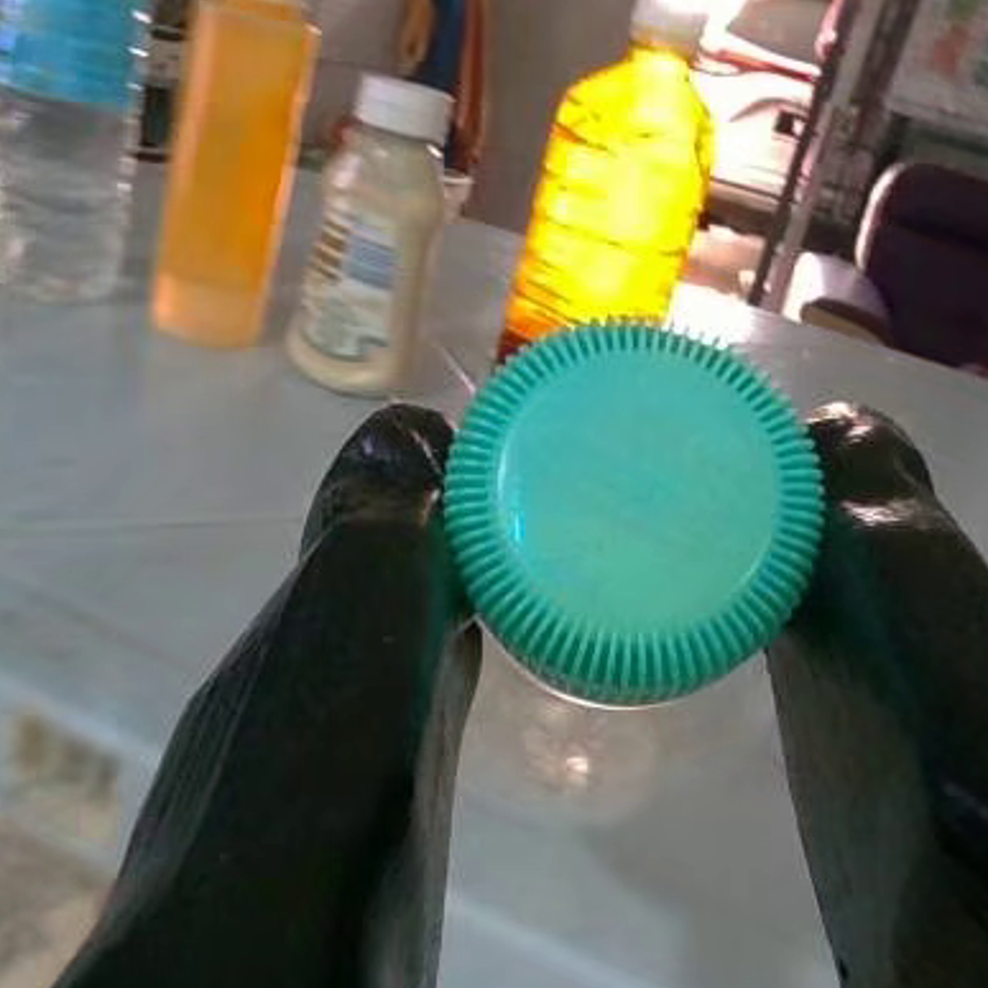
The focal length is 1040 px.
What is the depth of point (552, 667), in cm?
7.9
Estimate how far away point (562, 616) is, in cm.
8.0
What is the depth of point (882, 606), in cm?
7.1
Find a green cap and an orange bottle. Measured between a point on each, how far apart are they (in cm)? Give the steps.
Green cap: pixel (631, 473), depth ≈ 8.3 cm
Orange bottle: pixel (251, 47), depth ≈ 42.9 cm
Offset across the image ≈ 19.8 cm
Depth offset = 42.9 - 8.3 = 34.6 cm
Total distance = √(offset across the image² + depth offset²) = √(19.8² + 34.6²) = 39.9 cm
